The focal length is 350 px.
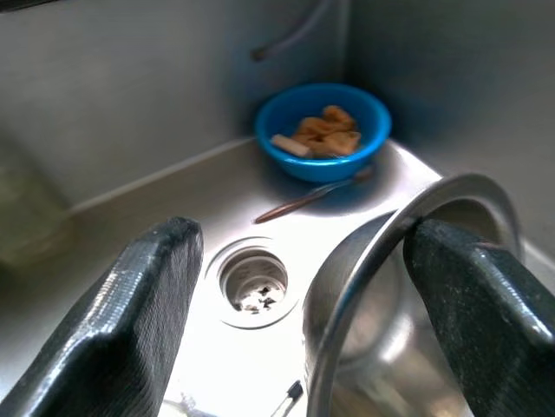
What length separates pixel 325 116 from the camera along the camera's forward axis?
0.48 meters

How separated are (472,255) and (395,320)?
91 millimetres

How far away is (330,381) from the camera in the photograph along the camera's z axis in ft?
0.28

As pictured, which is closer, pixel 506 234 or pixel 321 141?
pixel 506 234

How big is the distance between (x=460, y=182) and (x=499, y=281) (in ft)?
0.18

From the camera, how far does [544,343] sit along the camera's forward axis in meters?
0.05

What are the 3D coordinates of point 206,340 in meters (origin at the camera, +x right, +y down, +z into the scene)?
(-0.071, 0.129, 0.328)

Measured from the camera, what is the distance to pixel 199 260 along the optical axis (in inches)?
3.89

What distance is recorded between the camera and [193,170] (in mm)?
471

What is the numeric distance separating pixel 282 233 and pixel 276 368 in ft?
0.49

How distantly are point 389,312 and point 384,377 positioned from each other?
0.03m

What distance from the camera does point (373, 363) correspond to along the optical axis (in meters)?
0.15

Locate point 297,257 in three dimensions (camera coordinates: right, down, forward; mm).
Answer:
(19, 57, 382)

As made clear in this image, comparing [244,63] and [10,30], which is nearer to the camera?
[10,30]

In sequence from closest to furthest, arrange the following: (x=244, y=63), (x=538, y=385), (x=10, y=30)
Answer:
1. (x=538, y=385)
2. (x=10, y=30)
3. (x=244, y=63)

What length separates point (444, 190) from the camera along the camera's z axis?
0.350ft

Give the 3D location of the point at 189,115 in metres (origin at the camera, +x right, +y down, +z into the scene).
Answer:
(-0.114, -0.112, 0.429)

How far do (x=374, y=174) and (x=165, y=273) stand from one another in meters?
0.41

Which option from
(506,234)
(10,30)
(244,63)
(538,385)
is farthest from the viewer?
(244,63)

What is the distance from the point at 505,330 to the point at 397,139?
0.43 metres

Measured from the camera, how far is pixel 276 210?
0.42 m

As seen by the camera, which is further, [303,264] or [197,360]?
[303,264]

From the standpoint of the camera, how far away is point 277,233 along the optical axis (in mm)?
404
